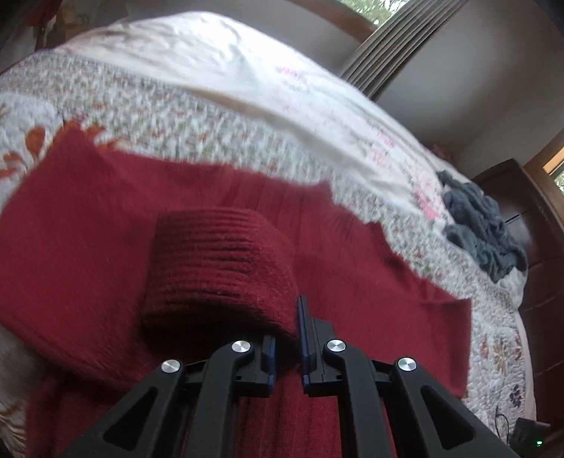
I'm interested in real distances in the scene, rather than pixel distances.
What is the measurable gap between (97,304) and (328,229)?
23.8 centimetres

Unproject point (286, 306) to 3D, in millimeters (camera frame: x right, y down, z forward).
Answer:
(2, 34, 97)

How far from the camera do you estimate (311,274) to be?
0.678 feet

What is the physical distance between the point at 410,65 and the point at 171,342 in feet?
5.866

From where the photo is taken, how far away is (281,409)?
0.117 m

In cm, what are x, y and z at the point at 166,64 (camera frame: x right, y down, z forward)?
(-24.1, -34.9, 34.4)

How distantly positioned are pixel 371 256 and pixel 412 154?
743 mm

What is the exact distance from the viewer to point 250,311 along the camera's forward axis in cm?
8.6

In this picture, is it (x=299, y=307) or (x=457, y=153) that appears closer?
(x=299, y=307)

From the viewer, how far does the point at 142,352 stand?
0.100 metres

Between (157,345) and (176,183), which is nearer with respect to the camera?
(157,345)

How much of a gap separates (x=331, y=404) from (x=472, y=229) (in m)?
0.827

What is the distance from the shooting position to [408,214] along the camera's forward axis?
0.429m

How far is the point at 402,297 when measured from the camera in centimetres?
26.8

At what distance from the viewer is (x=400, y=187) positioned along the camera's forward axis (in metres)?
0.494

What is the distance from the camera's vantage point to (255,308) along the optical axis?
8.6cm

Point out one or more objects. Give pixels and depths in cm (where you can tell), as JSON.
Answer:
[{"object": "ribbed cuff", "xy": [220, 265]}, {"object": "crumpled grey garment", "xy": [482, 231], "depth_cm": 61.8}, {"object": "dark wooden dresser", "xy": [542, 272]}, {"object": "curtain", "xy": [396, 44]}]

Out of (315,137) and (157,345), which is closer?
(157,345)
